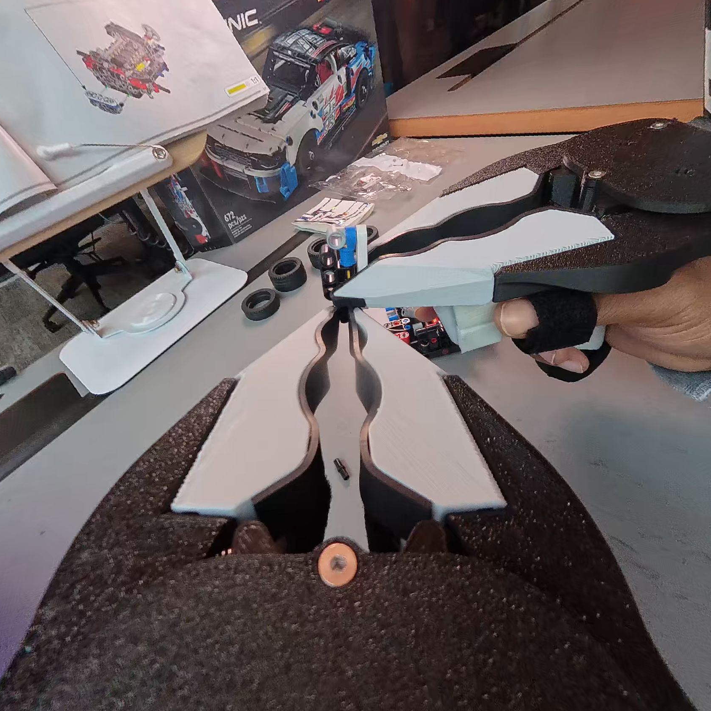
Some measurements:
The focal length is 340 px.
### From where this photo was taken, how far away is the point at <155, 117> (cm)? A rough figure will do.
33 centimeters

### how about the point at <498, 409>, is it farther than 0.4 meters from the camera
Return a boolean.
false

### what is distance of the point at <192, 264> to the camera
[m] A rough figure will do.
0.52 meters

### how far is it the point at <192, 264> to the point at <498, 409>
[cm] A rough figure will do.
48 centimeters

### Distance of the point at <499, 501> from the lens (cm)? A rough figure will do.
7 centimeters

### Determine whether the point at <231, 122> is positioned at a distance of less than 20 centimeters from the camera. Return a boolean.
false

